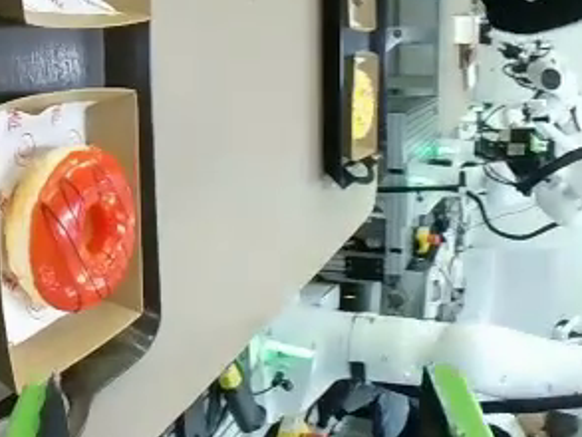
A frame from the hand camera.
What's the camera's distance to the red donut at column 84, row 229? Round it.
About 38 cm.
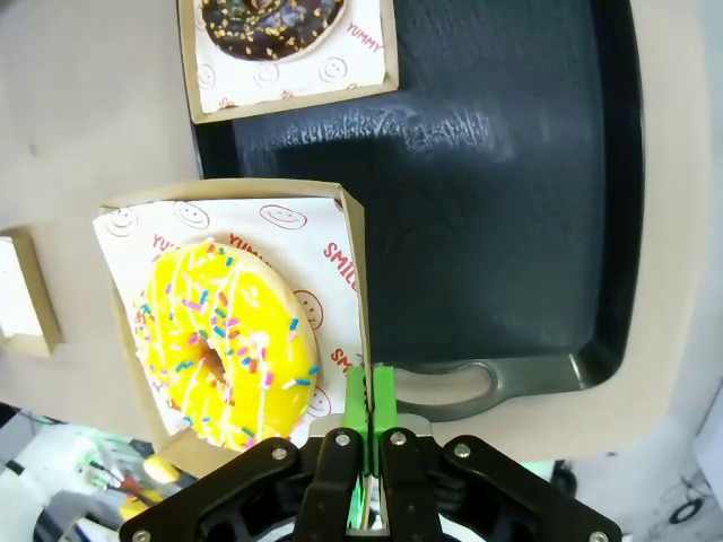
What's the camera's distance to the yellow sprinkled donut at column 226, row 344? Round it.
About 15 cm.
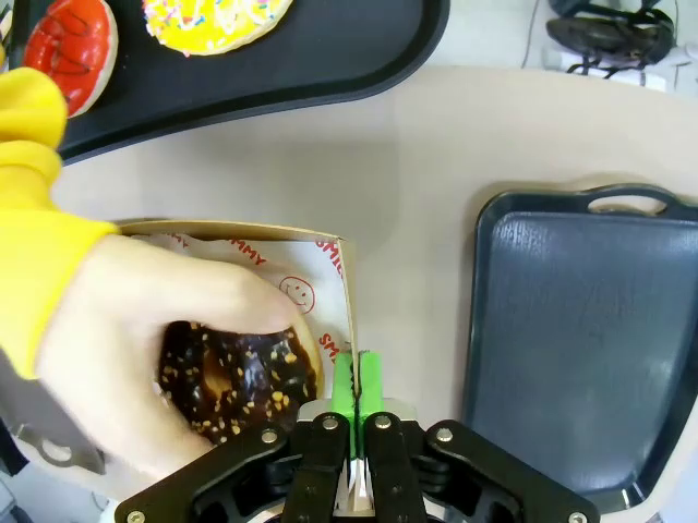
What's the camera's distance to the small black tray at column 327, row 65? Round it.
About 29 cm.
